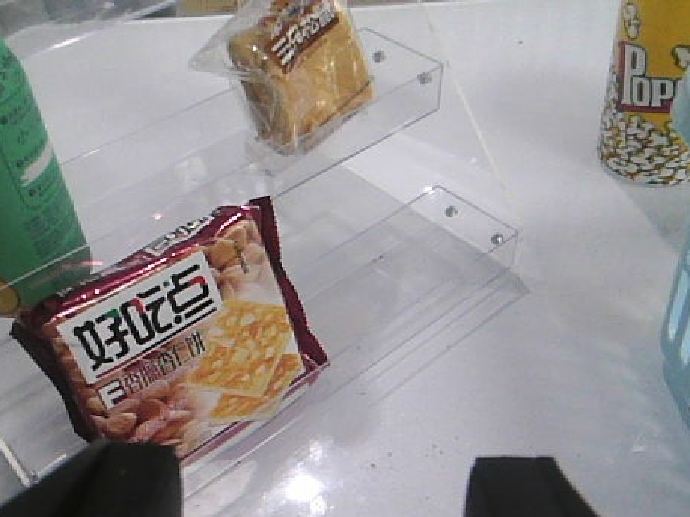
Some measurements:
> If the arm slides the popcorn cup at pixel (660, 33) to the right in the image, does that move it toward or away from the maroon cracker packet at pixel (183, 345)? Return JSON.
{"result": "away from"}
> Which way, right or left, would the popcorn cup at pixel (660, 33) travel in the picture if someone kicked it straight at the maroon cracker packet at pixel (183, 345)? Return JSON.
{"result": "left"}
